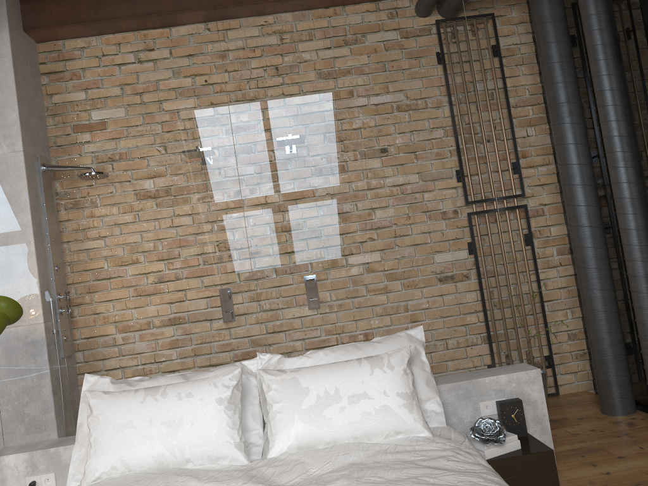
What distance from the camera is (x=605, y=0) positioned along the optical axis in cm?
314

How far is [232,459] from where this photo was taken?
2.38m

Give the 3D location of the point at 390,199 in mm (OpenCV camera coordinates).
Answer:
(368, -241, 3125)

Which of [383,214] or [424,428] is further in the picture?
[383,214]

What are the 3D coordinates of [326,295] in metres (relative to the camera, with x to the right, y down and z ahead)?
(0.01, 0.29, 3.07)

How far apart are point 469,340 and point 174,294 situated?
1.63 meters

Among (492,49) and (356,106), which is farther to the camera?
(492,49)

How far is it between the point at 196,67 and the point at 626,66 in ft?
8.10

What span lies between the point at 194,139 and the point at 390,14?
131 centimetres

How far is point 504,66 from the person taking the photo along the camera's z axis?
431 cm

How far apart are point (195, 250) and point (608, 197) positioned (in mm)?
2625

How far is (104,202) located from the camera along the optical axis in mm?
3051

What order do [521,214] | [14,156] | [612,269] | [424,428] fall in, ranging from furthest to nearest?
1. [521,214]
2. [612,269]
3. [14,156]
4. [424,428]

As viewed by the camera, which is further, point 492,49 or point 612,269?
point 492,49

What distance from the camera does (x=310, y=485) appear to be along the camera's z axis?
197 centimetres

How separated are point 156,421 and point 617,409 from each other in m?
2.77

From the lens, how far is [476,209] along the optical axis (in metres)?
3.14

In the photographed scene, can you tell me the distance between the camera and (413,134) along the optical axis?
10.4ft

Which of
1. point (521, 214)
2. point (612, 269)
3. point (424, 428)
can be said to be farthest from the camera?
point (521, 214)

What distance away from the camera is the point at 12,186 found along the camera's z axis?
303cm

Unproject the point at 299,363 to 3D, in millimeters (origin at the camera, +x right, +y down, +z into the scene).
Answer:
(-121, 583, 2714)

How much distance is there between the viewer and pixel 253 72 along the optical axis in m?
3.14

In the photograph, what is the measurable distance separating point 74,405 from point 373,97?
233cm
